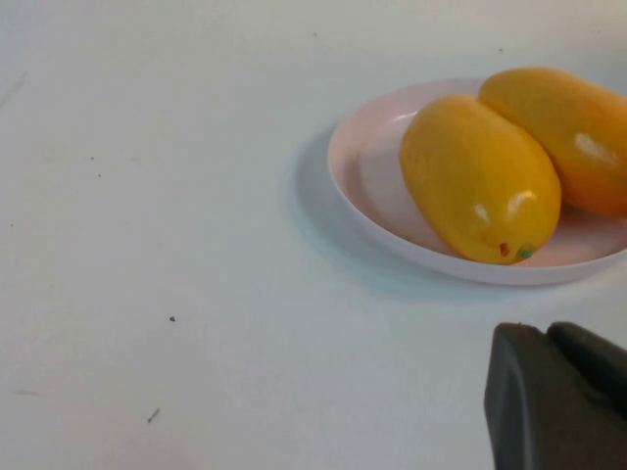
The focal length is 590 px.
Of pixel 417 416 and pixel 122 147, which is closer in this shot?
pixel 417 416

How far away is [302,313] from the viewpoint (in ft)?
0.91

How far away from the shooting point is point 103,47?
0.49 m

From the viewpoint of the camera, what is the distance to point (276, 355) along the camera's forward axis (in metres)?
0.26

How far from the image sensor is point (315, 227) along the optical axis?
0.32 m

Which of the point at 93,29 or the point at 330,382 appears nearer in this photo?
the point at 330,382

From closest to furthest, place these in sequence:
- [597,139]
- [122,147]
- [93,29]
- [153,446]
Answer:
[153,446] < [597,139] < [122,147] < [93,29]

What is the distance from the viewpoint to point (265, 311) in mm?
277

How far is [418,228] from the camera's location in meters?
0.31

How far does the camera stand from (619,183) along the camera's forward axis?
26.8 cm

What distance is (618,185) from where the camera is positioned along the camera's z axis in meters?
0.27

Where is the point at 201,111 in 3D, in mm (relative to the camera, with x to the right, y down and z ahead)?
(-75, -95, 411)

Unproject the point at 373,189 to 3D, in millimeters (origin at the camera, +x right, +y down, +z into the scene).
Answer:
(36, -34, 339)

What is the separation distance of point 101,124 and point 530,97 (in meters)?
0.27

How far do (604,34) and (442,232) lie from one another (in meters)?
0.32

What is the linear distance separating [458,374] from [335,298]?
0.07m

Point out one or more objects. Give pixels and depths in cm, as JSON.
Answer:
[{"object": "pink plate", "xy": [367, 175], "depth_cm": 34.9}]

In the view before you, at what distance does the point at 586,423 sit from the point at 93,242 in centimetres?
28.0
